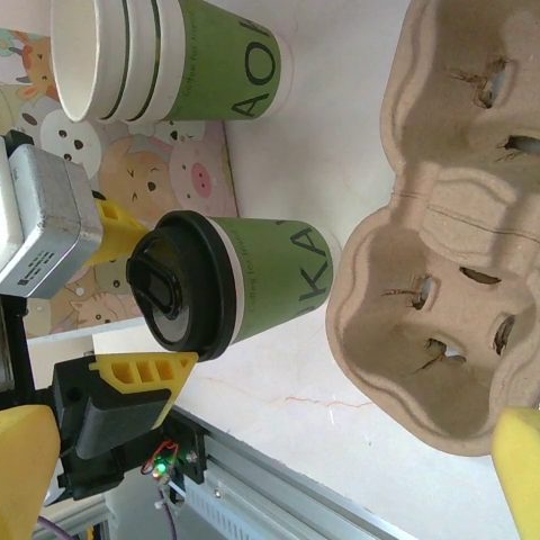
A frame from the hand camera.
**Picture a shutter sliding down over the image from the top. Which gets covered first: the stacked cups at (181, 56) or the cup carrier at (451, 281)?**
the stacked cups

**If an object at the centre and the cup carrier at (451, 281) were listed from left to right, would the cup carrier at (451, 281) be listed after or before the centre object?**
after

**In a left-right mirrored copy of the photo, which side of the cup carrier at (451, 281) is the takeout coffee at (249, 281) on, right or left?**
right

